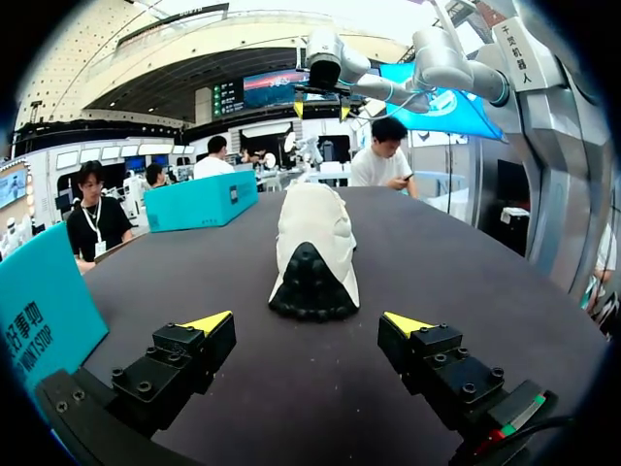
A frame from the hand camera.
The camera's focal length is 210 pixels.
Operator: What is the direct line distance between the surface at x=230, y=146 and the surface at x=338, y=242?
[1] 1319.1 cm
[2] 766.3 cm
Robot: 2
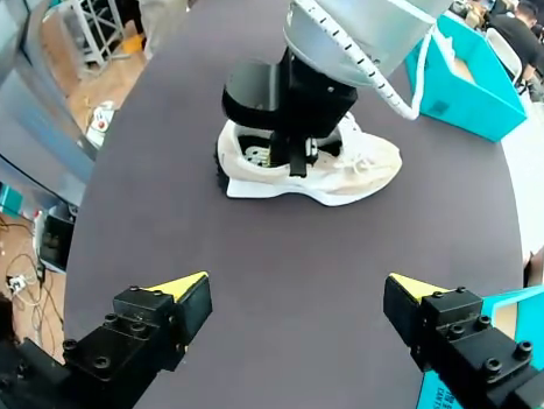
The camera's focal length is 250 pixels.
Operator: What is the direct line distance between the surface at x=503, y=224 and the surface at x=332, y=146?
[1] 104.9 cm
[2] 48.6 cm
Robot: 2
